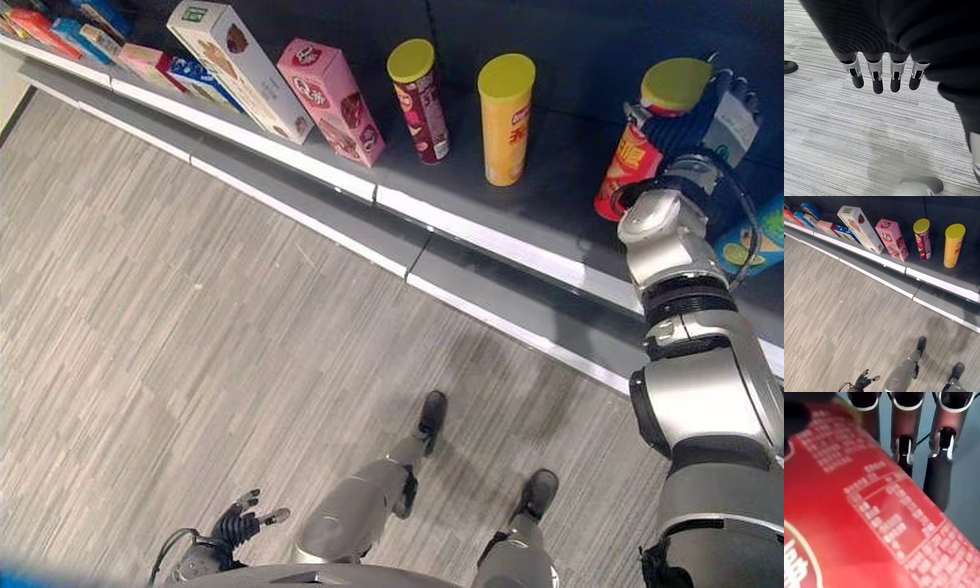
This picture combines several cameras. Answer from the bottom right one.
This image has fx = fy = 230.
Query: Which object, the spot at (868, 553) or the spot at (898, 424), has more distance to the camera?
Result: The spot at (898, 424)
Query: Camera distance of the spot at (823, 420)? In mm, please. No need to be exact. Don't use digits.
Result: Ninety millimetres
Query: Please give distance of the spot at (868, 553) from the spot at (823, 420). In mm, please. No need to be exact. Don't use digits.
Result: Fifty-four millimetres
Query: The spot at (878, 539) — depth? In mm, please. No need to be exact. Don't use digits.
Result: Seventy millimetres
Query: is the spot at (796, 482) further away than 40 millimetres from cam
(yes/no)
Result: Yes
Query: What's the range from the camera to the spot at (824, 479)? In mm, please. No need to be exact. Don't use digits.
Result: Seventy-six millimetres
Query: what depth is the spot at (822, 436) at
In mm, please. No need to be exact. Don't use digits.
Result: Eighty-five millimetres
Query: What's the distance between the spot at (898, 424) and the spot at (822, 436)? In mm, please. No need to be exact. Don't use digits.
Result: Fifty-four millimetres
